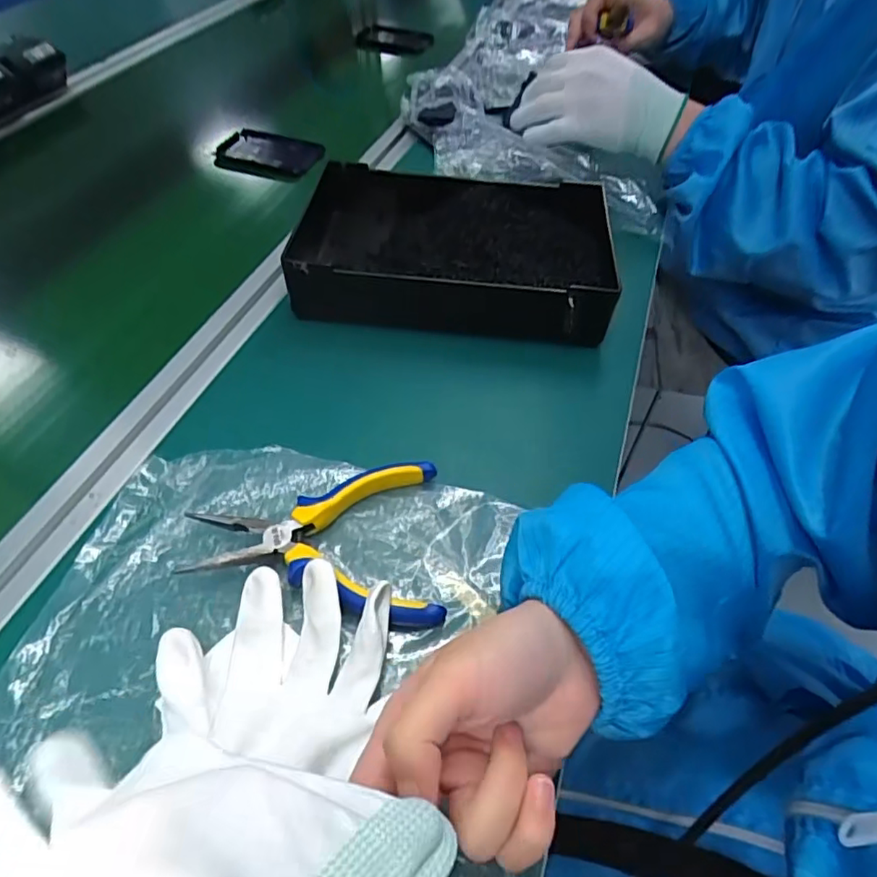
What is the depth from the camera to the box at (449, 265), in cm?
51.0
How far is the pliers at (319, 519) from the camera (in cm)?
33.8
